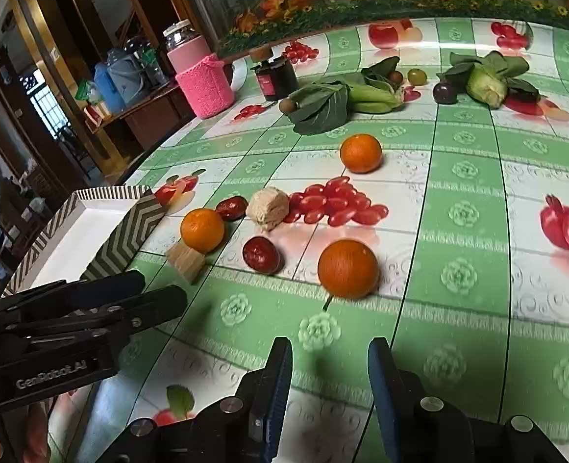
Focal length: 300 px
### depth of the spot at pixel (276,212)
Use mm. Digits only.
213

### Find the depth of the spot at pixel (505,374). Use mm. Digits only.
98

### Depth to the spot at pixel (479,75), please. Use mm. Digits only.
247

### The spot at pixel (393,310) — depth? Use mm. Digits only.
144

